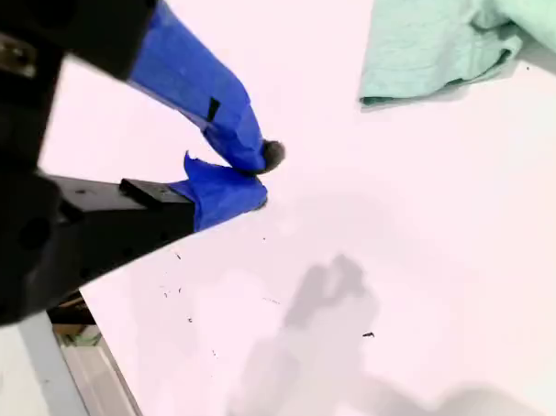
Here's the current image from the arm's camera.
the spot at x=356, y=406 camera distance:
147 mm
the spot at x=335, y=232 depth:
173 mm
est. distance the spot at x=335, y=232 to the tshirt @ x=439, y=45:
93 mm
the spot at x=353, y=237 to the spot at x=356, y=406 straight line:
71 mm
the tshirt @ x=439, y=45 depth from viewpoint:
155 mm
